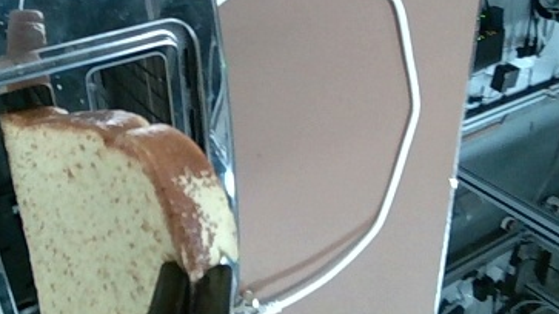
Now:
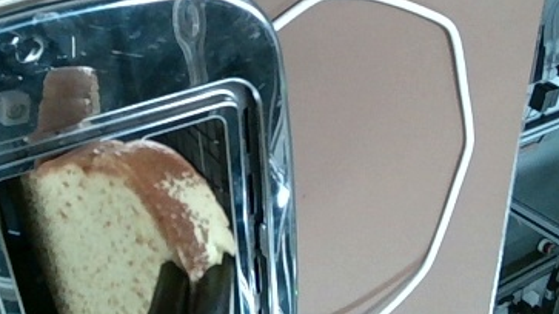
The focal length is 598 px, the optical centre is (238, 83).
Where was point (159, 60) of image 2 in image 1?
[105, 0]
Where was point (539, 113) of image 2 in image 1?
[500, 93]
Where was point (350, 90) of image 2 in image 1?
[300, 55]
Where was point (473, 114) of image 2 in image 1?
[419, 81]
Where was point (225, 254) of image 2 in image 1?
moved
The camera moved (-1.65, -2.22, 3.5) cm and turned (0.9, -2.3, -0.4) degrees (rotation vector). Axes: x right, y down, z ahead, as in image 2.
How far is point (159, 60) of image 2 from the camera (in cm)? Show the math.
Match in image 1: (105, 0)
Lens distortion: small
Without the rotation = (105, 0) rotated by (-0.9, 2.3, 0.4) degrees = (131, 9)
Shift in y = 9 − 60 = -51 px
Pixels from centre = 9 − 83 = -74 px
Depth = (focal length × move down − pixels from centre × move ahead) ÷ shift = (598 × (-2.22) − (-74) × 3.5) ÷ (-51) = (-1327.56 − (-259)) ÷ (-51) = -1068.56 ÷ (-51) = 21.0 cm
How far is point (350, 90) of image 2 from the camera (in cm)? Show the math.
Match in image 1: (300, 55)
Lens distortion: small
Without the rotation = (300, 55) rotated by (-0.9, 2.3, 0.4) degrees = (324, 65)
Shift in x = 324 − 350 = -26 px
Pixels from centre = 324 − 238 = 86 px
Depth = (focal length × move right − pixels from centre × move ahead) ÷ shift = (598 × (-1.65) − 86 × 3.5) ÷ (-26) = (-986.7 − 301) ÷ (-26) = -1287.7 ÷ (-26) = 49.5 cm
